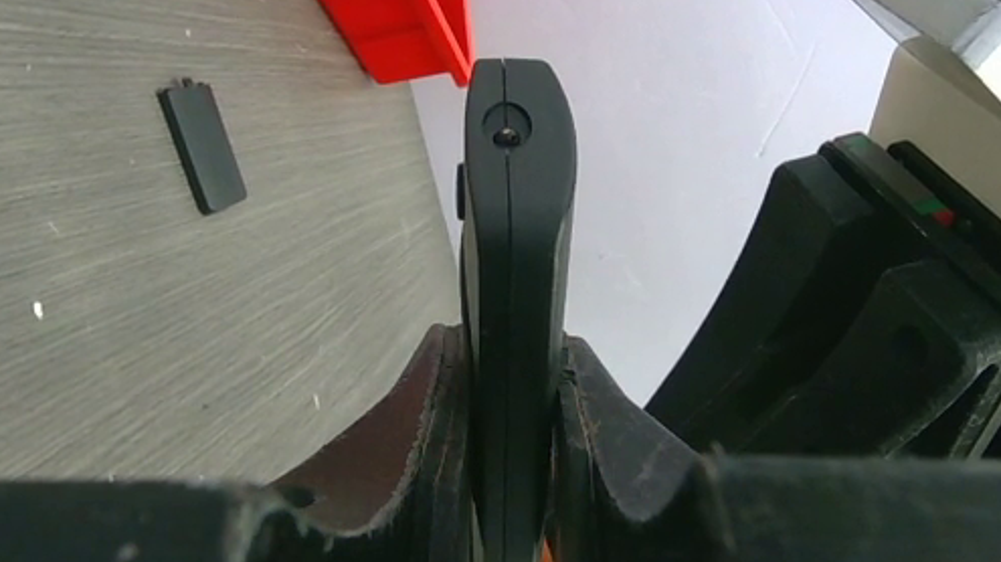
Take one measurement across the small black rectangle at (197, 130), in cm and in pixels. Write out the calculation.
Actual span ≈ 5.7 cm
Edge pixels: (181, 82), (224, 206)
Span in the image = √((224 − 181)² + (206 − 82)²) = 131 px
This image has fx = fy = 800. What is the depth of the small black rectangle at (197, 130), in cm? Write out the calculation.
Distance = focal length × actual span ÷ span in the image = 800 × 5.7 ÷ 131 = 34.8 cm
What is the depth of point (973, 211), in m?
0.149
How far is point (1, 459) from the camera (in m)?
0.221
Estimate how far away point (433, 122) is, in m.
0.755
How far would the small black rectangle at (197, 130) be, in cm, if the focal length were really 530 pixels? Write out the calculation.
Distance = focal length × actual span ÷ span in the image = 530 × 5.7 ÷ 131 = 23.1 cm
